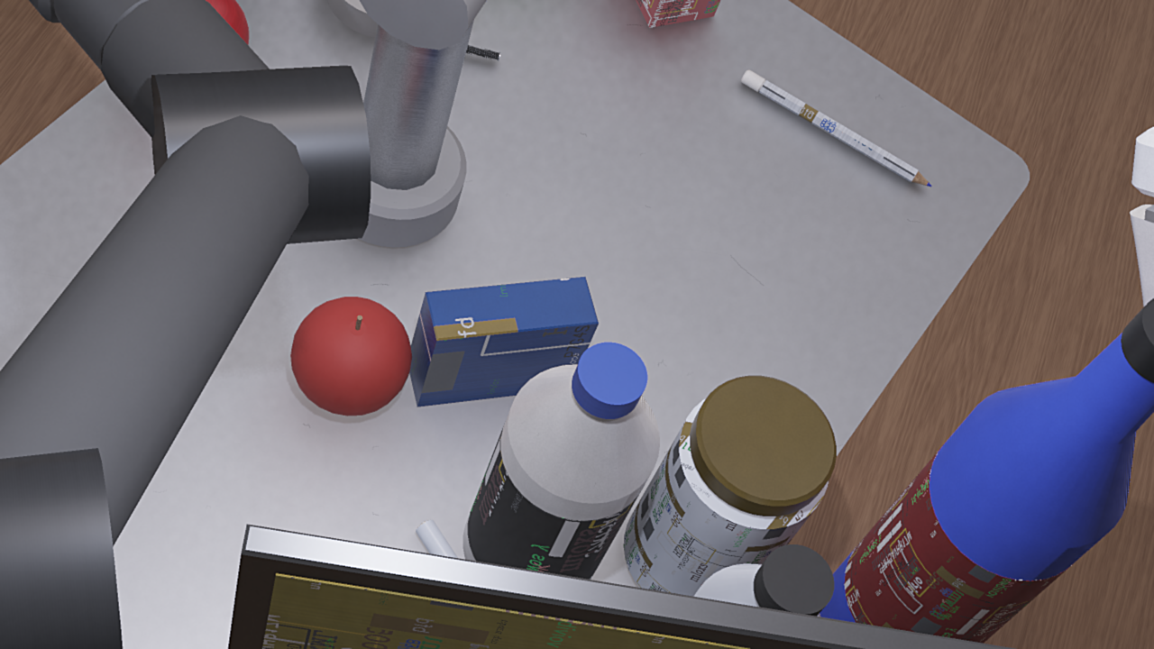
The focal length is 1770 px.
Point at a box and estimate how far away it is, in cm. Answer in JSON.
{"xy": [498, 338], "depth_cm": 87.1}
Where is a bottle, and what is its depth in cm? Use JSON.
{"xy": [566, 466], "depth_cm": 76.0}
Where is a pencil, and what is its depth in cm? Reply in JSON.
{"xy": [833, 128], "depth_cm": 106.6}
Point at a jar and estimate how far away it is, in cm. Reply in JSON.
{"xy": [731, 485], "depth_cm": 77.8}
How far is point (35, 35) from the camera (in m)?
0.984
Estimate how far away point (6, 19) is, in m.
0.986
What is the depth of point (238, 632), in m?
0.461
